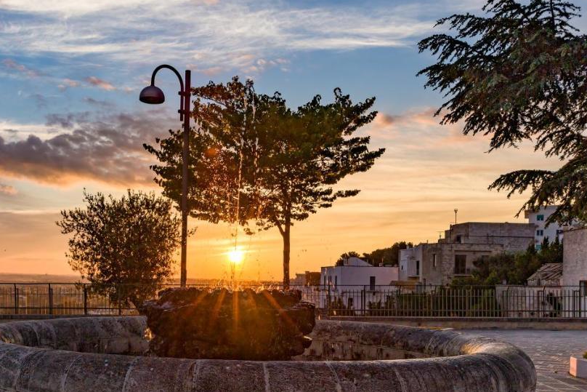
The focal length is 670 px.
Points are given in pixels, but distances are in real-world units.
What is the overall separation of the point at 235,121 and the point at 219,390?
75.3 ft

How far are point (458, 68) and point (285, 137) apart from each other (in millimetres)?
10783

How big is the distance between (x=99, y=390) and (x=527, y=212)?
43.7ft

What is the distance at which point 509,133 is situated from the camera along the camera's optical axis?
1682cm

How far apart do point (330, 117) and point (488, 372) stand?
21896 millimetres

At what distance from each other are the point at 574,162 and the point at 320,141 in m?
13.1

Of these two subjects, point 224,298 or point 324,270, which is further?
point 324,270

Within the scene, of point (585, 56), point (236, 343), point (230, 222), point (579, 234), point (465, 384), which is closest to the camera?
point (465, 384)

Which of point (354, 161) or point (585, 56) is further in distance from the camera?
point (354, 161)

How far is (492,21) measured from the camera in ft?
54.9

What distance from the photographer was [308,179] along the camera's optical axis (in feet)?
88.2

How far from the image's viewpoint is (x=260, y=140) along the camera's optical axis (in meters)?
26.8

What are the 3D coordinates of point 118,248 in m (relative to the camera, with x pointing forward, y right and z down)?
(24.91, -6.61, 1.97)

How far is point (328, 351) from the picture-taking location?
9.02 m

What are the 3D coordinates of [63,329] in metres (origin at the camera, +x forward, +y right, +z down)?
(8.14, -2.83, 1.65)

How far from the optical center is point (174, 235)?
25459 millimetres

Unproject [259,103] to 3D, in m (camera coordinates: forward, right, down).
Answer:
(27.73, -1.42, -3.83)

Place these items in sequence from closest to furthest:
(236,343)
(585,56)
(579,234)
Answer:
(236,343), (585,56), (579,234)

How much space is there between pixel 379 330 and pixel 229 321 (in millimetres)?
2700

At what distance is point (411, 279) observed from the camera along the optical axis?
206 feet

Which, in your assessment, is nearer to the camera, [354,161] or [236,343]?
[236,343]

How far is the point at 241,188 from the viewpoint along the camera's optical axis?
89.3 ft

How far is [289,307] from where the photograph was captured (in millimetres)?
7002
